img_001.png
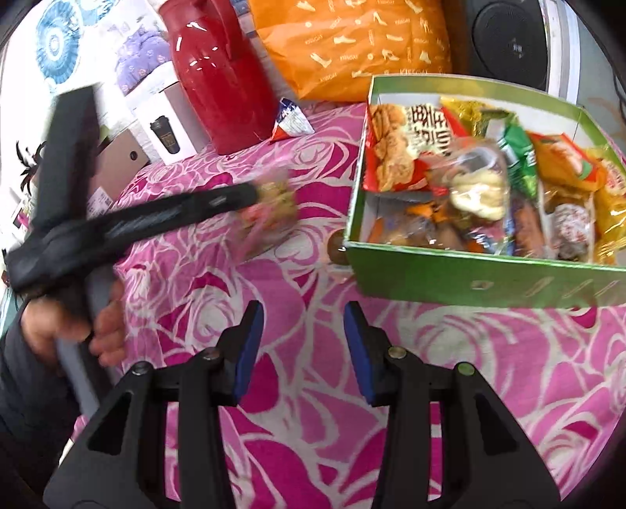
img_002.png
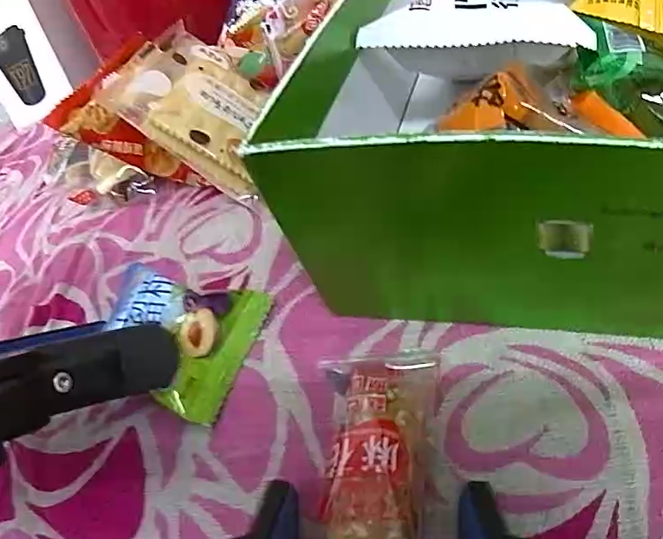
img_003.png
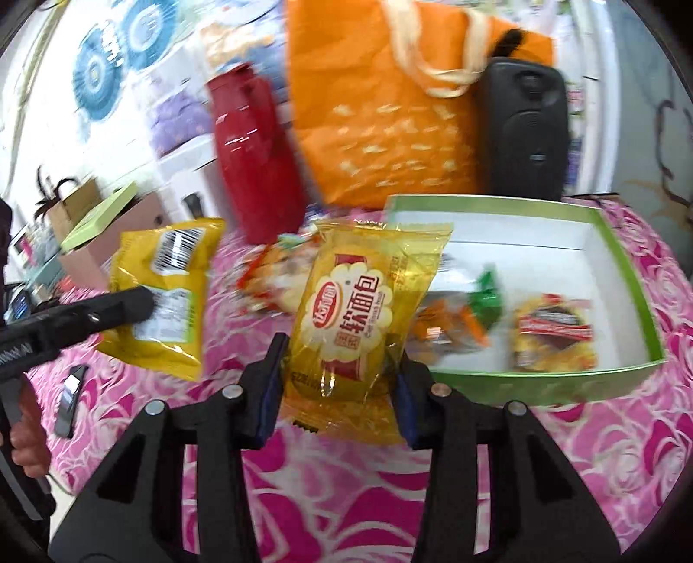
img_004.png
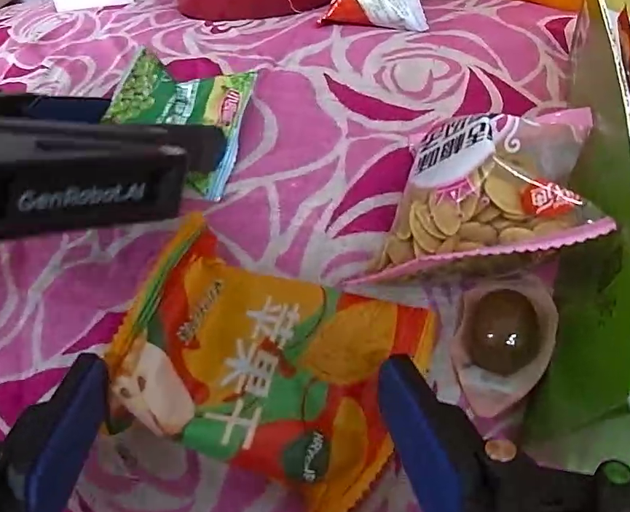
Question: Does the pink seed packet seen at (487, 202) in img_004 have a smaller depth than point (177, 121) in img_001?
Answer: Yes.

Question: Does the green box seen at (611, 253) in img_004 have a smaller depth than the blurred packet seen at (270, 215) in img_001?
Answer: Yes.

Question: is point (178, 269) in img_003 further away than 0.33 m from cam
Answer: No.

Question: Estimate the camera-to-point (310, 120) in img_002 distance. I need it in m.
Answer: 0.151 m.

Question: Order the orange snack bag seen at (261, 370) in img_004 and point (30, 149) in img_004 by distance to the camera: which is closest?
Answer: Point (30, 149) in img_004.

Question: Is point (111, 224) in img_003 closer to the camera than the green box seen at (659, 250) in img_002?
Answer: No.

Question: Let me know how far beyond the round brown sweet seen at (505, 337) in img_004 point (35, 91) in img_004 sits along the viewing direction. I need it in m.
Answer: 0.100 m.

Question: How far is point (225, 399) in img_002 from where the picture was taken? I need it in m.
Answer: 0.155 m.

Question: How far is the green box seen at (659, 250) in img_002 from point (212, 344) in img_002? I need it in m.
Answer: 0.126 m.

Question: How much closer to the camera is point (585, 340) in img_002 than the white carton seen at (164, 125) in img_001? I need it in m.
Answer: 0.216 m.

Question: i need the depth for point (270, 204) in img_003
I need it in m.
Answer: 0.401 m.

